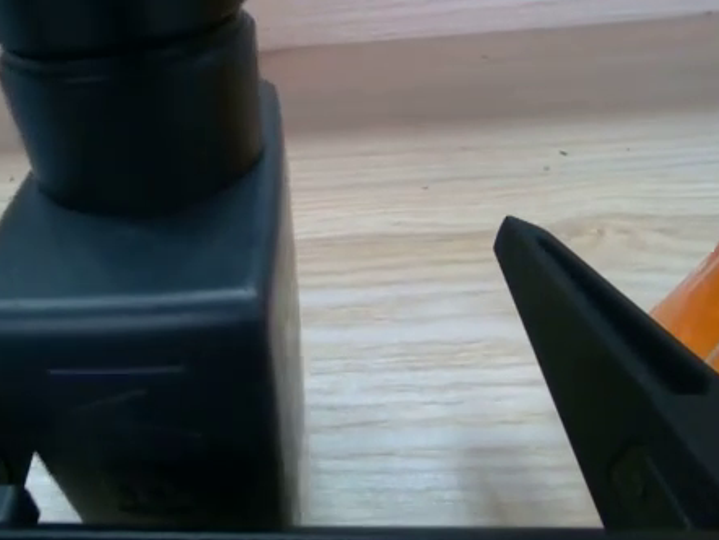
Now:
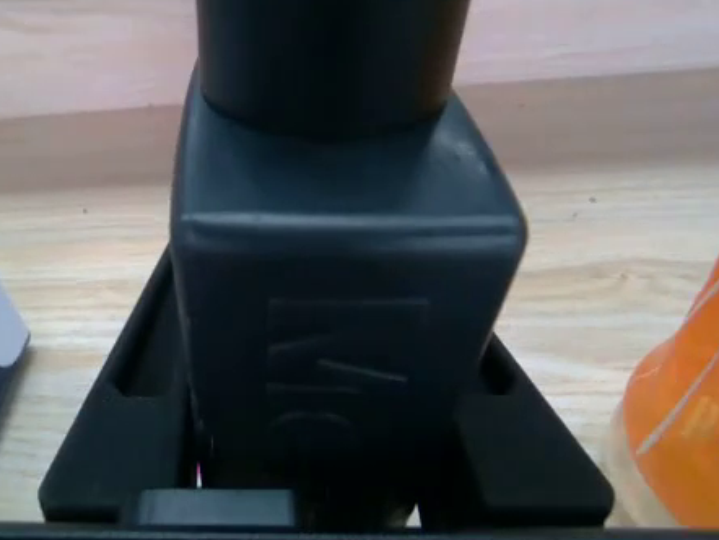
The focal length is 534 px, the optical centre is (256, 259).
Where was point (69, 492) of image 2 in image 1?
on the gripper
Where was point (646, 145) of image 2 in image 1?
[614, 95]
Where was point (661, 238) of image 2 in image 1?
[635, 191]
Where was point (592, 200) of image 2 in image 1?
[563, 154]
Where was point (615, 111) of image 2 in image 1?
[581, 61]
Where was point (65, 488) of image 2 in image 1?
on the gripper
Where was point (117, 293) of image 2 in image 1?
hidden
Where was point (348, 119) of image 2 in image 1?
on the gripper
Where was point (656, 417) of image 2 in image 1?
hidden
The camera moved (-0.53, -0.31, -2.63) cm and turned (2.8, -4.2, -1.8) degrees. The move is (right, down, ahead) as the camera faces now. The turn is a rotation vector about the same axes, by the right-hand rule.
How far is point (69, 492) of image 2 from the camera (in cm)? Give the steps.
Match in image 1: it moves with the camera, so can't triangulate
Depth: about 6.6 cm
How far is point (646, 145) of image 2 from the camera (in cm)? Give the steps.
Match in image 1: (614, 95)
Lens distortion: small
With the camera's turn undone = (614, 95) rotated by (-2.8, 4.2, 1.8) degrees = (673, 127)
Shift in x = 673 - 646 = 27 px
Pixels from centre = 673 - 256 = 417 px
Depth = (focal length * move right - pixels from centre * move ahead) / shift = (534 * (-0.53) - 417 * (-2.63)) / 27 = (-283.02 - (-1096.71)) / 27 = 813.69 / 27 = 30.1 cm
